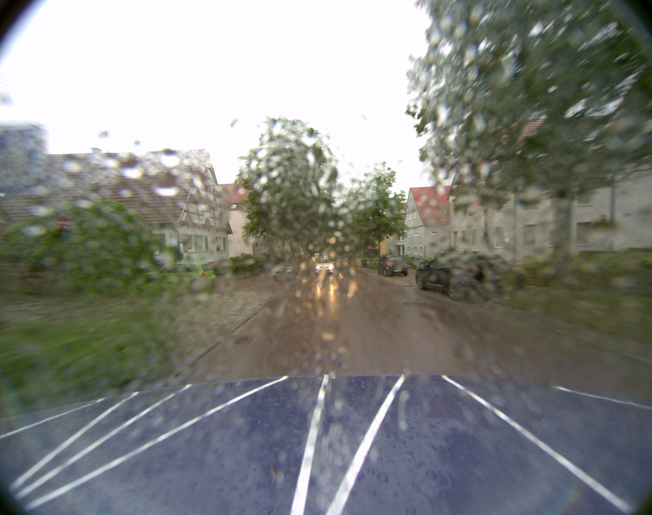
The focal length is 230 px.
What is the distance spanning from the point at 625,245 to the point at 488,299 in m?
7.63

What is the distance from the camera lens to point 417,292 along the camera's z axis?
394 inches

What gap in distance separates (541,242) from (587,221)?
3350 mm

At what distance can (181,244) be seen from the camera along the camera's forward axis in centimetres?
1586

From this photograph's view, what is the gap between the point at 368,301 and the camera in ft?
27.8

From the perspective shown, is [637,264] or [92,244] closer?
[637,264]

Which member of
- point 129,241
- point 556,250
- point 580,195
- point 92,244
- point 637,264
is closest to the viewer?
point 580,195

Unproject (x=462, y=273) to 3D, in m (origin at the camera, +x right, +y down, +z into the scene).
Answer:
(4.06, 0.42, 6.89)

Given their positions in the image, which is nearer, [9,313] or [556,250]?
[556,250]

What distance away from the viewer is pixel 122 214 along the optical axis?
976cm

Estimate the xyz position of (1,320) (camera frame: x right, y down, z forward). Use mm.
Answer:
(-9005, 1685, 6332)

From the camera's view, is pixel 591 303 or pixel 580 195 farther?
pixel 591 303

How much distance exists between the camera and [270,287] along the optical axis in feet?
43.9

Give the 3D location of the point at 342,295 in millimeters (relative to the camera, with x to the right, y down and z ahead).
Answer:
(642, 1525, 9837)

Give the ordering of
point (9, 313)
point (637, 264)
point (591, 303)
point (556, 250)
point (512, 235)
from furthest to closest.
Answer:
point (512, 235), point (9, 313), point (637, 264), point (556, 250), point (591, 303)

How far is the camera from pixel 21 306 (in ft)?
25.6

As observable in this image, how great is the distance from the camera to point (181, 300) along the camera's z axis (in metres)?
9.93

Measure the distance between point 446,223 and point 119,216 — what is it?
101ft

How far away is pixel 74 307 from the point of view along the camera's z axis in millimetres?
8030

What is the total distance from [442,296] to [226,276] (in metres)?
13.3

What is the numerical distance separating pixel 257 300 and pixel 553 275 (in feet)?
30.0

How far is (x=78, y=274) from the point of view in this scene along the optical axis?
8.67 meters

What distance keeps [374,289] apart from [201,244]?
15.2m
